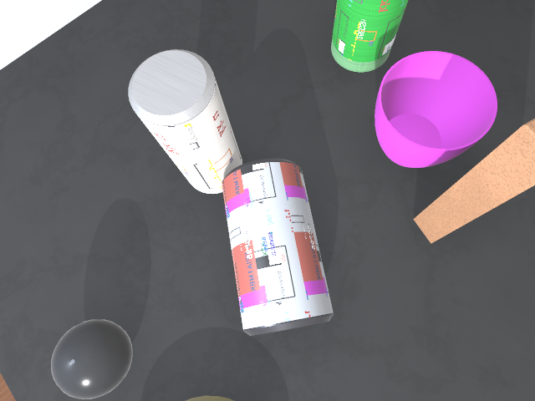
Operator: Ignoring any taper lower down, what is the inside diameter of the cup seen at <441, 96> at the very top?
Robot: 3.2 inches
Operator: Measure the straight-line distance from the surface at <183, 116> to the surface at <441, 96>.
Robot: 9.1 inches
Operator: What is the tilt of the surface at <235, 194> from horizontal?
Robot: 41 deg
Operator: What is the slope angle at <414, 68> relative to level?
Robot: 84 deg
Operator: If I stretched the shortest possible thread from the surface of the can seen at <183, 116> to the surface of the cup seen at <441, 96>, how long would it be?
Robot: 4.4 inches
